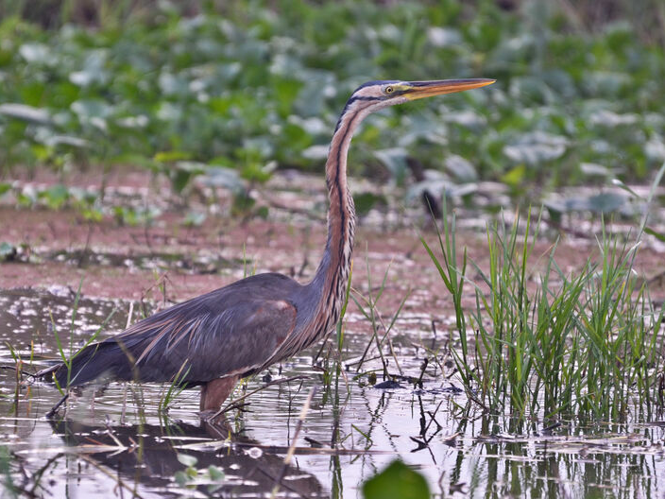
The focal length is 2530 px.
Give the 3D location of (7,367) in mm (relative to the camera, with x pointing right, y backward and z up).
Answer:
(-1307, -10134, -472)

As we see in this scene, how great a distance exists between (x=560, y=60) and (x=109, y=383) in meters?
18.8

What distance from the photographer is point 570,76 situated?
26927 mm

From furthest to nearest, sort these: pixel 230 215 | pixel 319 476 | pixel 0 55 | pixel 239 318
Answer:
pixel 0 55, pixel 230 215, pixel 239 318, pixel 319 476

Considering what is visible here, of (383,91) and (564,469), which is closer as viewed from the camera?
(564,469)

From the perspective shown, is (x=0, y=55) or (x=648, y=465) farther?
(x=0, y=55)

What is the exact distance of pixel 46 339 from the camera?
37.2ft

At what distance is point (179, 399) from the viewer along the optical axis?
10154mm

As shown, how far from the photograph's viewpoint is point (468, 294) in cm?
1490

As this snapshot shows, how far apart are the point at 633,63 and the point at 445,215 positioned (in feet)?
66.7

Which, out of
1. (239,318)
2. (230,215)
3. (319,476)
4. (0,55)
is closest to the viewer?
(319,476)

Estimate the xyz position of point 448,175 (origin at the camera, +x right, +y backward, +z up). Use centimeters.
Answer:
(97, -2129, 62)

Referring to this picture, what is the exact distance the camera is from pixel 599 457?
847 cm

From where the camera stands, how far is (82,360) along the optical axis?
9.41 m

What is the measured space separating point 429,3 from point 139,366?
81.0 ft

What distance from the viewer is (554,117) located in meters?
22.4

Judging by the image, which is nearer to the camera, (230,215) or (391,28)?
(230,215)

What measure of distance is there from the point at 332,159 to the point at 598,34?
23999mm

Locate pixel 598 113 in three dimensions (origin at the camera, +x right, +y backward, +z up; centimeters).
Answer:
(245, -2338, 125)

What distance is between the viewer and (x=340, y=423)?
364 inches

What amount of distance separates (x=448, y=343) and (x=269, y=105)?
12716 millimetres

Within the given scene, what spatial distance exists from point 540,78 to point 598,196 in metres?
10.2

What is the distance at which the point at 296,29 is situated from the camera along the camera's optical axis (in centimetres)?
2856
